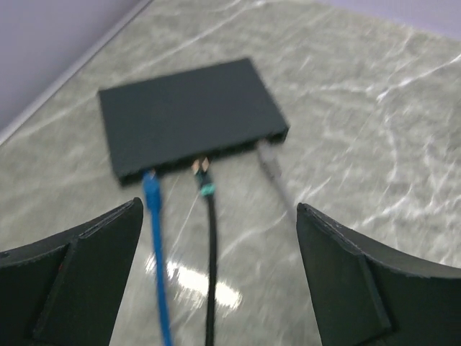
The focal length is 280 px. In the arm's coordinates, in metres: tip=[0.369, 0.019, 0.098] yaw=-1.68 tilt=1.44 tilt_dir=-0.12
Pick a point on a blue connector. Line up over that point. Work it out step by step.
Blue connector: at (151, 185)
Going straight down, the gripper lands at: (215, 251)
Offset right in the picture ≈ -0.054 m
Offset up in the picture ≈ 0.049 m
Picture right, in the arm's axes = (cos(yaw), sin(yaw)) = (cos(-1.68), sin(-1.68)) = (-0.109, -0.994)
Picture up, in the arm's axes = (-sin(yaw), cos(yaw)) = (0.994, -0.109)
Move = offset right * picture right + offset up * picture up = -0.054 * (-0.109, -0.994) + 0.049 * (0.994, -0.109) = (0.055, 0.048) m
New position = tip + move = (0.369, 0.019) + (0.055, 0.048) = (0.424, 0.067) m
Length of the move = sqrt(0.055^2 + 0.048^2) = 0.073 m
Already lined up (within 0.02 m)? 0.073 >= 0.02, so no
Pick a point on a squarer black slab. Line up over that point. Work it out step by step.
Squarer black slab: at (167, 120)
Going straight down, the gripper lands at: (215, 251)
Offset right in the picture ≈ -0.047 m
Offset up in the picture ≈ 0.111 m
Picture right, in the arm's axes = (cos(yaw), sin(yaw)) = (cos(-1.68), sin(-1.68)) = (-0.109, -0.994)
Picture up, in the arm's axes = (-sin(yaw), cos(yaw)) = (0.994, -0.109)
Move = offset right * picture right + offset up * picture up = -0.047 * (-0.109, -0.994) + 0.111 * (0.994, -0.109) = (0.115, 0.035) m
New position = tip + move = (0.369, 0.019) + (0.115, 0.035) = (0.484, 0.054) m
Length of the move = sqrt(0.115^2 + 0.035^2) = 0.120 m
Already lined up (within 0.02 m)? 0.120 >= 0.02, so no
